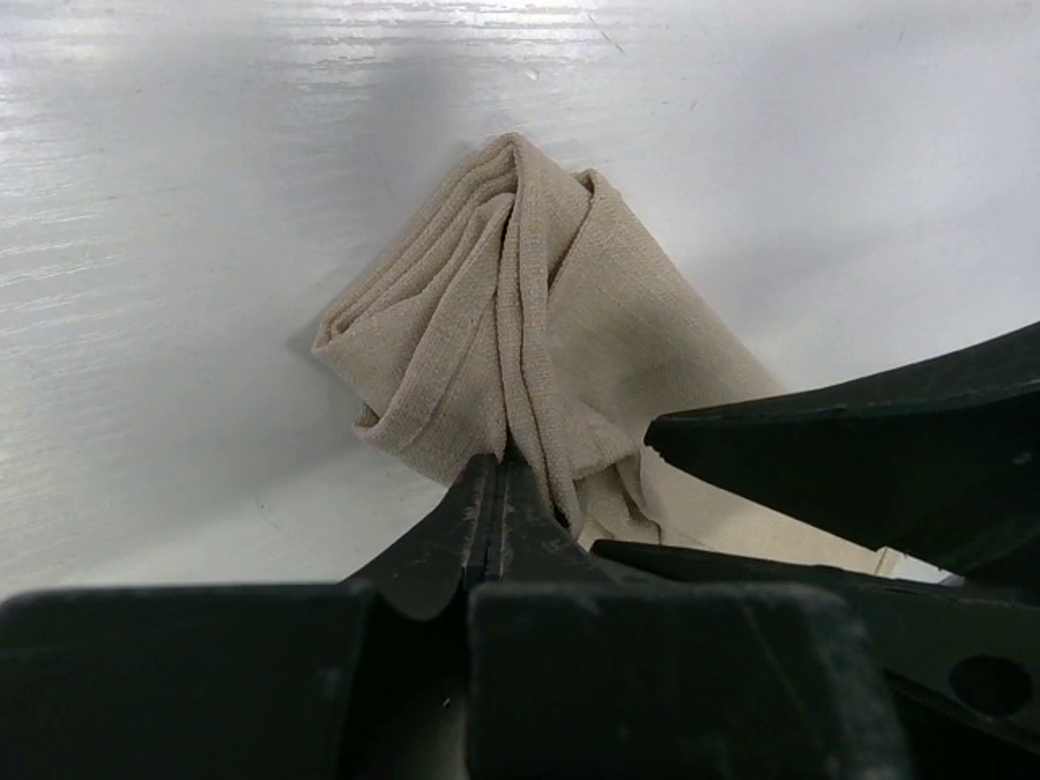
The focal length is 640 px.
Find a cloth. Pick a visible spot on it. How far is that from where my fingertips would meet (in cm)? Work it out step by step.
Where the fingertips would meet: at (499, 468), depth ~ 14.9 cm
Cloth: at (525, 312), depth ~ 14.2 cm
Ahead = object depth - fingertip depth = 14.2 - 14.9 = -0.7 cm
Right of the fingertips ~ 0.6 cm
Down from the fingertips ~ -3.5 cm
Distance = sqrt(ahead**2 + right**2 + down**2) = sqrt((-0.7)**2 + 0.6**2 + (-3.5)**2) = 3.6 cm
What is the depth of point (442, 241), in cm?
14.2
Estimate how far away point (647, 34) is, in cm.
16.1
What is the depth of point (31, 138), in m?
0.11
